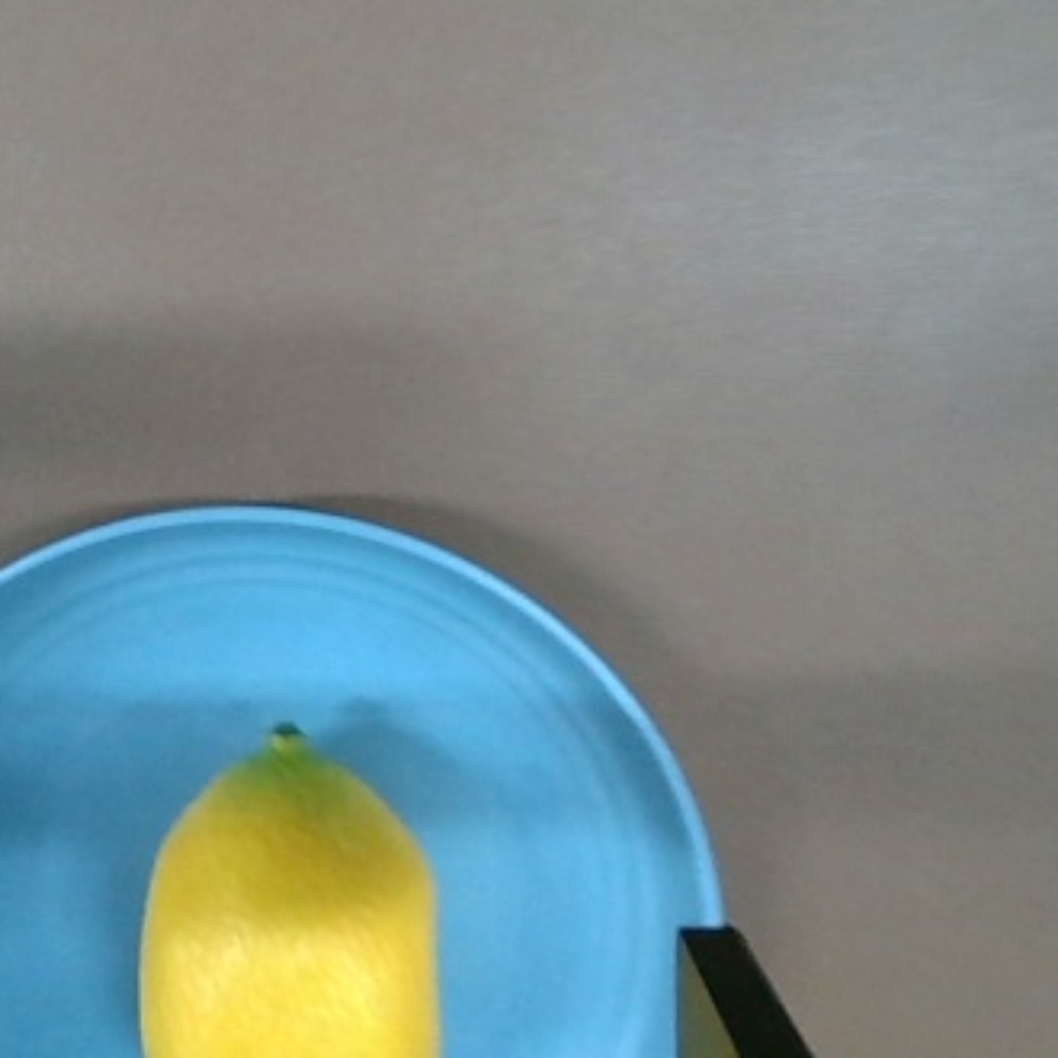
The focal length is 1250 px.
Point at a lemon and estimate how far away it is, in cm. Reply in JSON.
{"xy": [293, 905], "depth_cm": 22.5}
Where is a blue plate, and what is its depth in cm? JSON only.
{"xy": [14, 764], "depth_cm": 27.2}
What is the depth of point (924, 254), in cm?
25.9
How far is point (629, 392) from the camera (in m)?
0.266
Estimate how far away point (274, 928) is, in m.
0.224
